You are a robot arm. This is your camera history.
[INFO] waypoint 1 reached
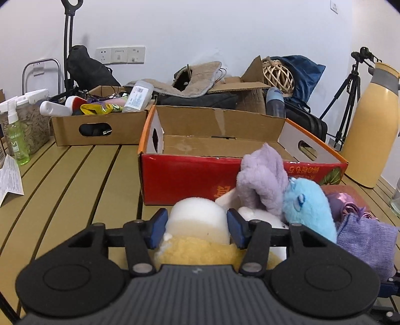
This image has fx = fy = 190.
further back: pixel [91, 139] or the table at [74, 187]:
pixel [91, 139]
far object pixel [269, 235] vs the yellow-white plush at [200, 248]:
the yellow-white plush at [200, 248]
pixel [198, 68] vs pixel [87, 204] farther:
pixel [198, 68]
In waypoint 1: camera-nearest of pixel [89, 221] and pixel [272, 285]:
pixel [272, 285]
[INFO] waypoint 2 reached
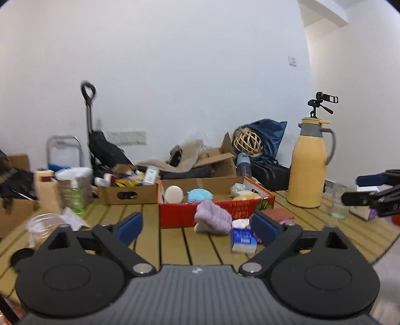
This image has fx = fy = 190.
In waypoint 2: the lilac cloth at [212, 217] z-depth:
41.0 centimetres
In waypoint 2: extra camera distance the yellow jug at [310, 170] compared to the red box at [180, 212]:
8.4 centimetres
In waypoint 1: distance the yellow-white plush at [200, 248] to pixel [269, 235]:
4.8 centimetres
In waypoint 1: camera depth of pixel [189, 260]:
10.5 centimetres
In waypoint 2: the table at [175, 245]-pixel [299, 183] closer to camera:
the table at [175, 245]
